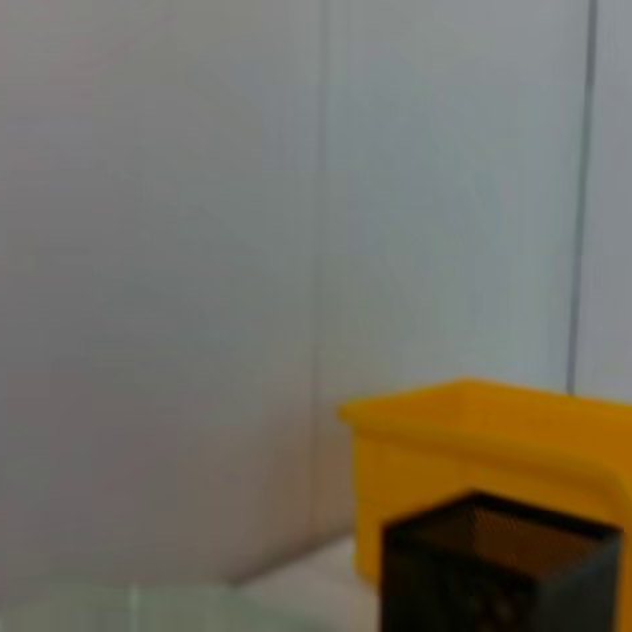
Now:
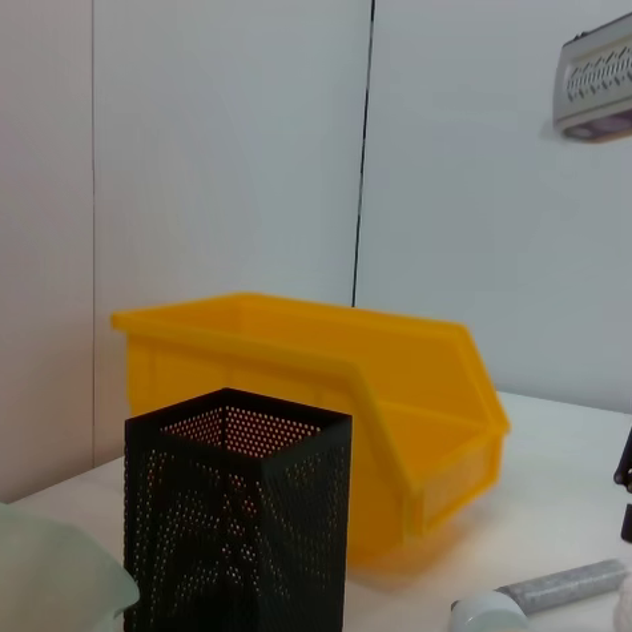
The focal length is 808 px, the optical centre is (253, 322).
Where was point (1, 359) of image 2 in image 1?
[234, 447]
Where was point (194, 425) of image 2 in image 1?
[449, 530]
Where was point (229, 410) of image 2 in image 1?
[483, 515]
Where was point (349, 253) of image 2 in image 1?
[565, 334]
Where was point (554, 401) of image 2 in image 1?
out of view
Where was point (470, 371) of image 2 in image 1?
out of view
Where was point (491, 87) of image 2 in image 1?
out of view
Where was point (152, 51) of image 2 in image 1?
[371, 147]
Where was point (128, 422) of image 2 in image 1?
[383, 527]
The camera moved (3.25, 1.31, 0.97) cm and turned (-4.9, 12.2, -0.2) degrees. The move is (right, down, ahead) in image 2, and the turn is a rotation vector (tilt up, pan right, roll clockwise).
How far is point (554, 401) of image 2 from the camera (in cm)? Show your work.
Same point in image 1: out of view, so can't triangulate
Estimated depth ≈ 77.7 cm
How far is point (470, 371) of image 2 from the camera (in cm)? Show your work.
Same point in image 1: out of view, so can't triangulate
Estimated depth ≈ 50.6 cm
